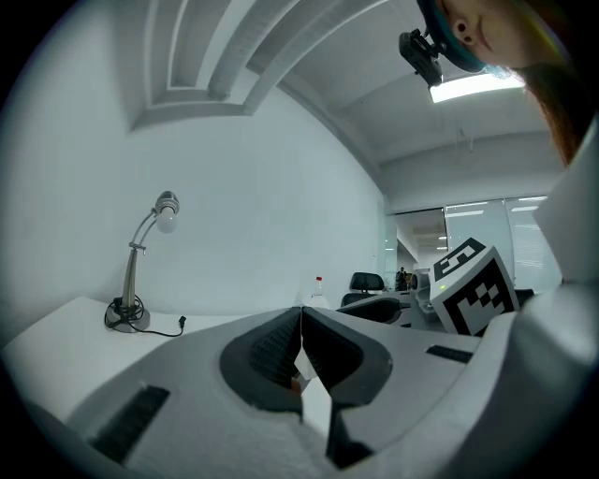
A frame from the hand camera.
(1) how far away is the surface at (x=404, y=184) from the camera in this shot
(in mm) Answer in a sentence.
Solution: The distance between the lens and the surface at (x=404, y=184) is 2226mm.
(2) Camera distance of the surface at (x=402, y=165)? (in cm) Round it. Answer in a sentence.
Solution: Along the camera's viewing axis, the surface at (x=402, y=165) is 229cm out.
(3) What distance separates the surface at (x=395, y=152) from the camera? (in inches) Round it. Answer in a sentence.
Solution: The estimated depth of the surface at (x=395, y=152) from the camera is 89in.
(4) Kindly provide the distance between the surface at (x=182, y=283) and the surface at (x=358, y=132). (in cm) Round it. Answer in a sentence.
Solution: The estimated distance from the surface at (x=358, y=132) to the surface at (x=182, y=283) is 299cm.
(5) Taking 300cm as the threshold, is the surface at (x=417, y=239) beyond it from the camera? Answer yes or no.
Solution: yes
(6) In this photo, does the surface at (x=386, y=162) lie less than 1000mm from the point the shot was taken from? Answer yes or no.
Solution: no
